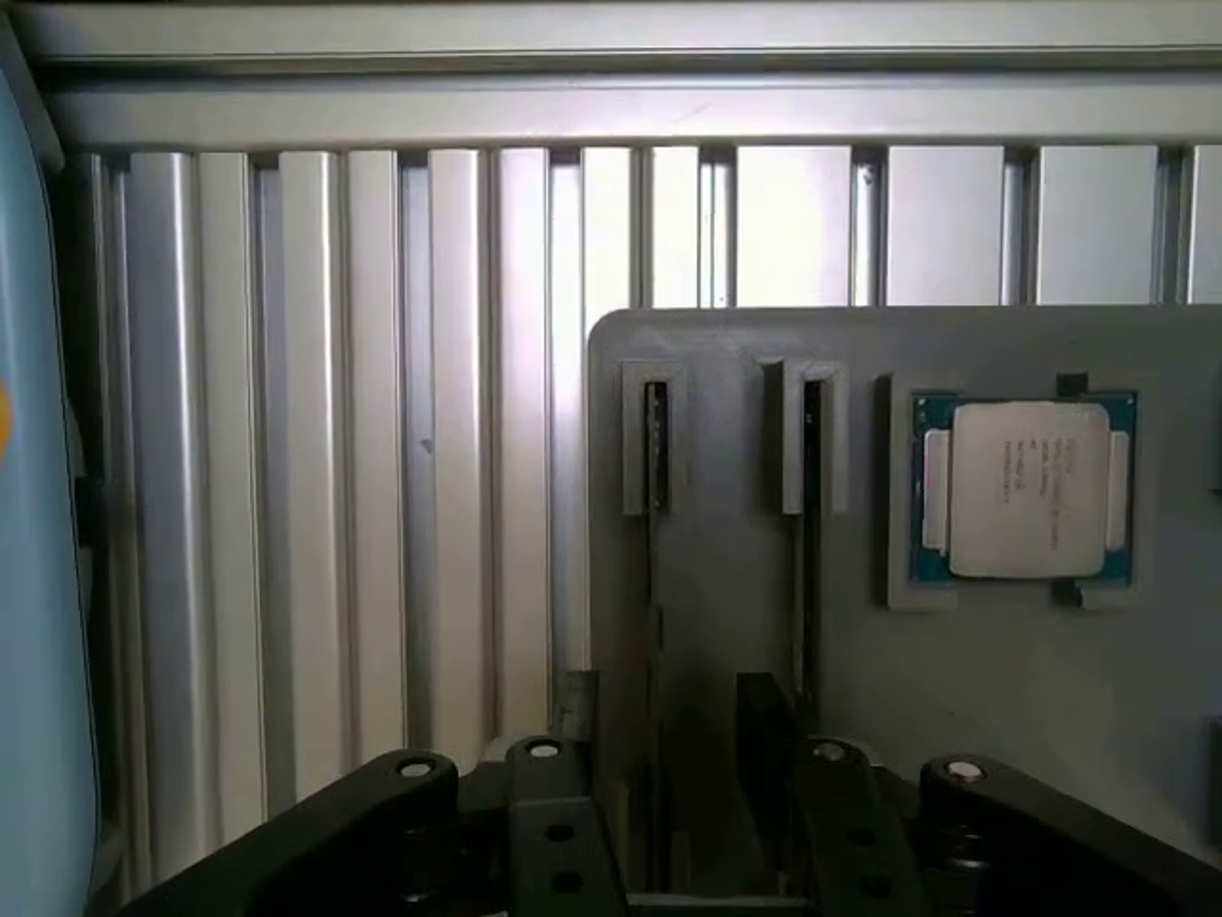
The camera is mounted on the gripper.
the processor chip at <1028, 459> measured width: 3.8 centimeters
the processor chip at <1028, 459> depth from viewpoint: 17.7 centimeters
